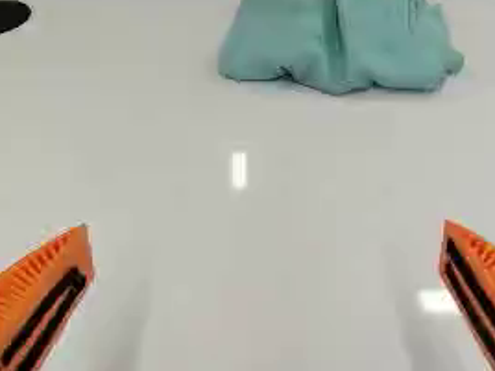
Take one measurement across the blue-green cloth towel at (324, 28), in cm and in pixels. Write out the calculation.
Physical size ≈ 22.6 cm
Endpoints: (231, 28), (446, 28)
Size in the image = 446 − 231 = 215 px
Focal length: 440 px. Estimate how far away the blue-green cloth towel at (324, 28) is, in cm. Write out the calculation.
Distance = focal length × physical size / size in the image = 440 × 22.6 / 215 = 46.3 cm
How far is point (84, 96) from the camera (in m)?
0.391
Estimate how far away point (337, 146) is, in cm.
34.7
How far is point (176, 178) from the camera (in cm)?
31.7
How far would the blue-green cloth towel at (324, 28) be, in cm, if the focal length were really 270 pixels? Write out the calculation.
Distance = focal length × physical size / size in the image = 270 × 22.6 / 215 = 28.4 cm
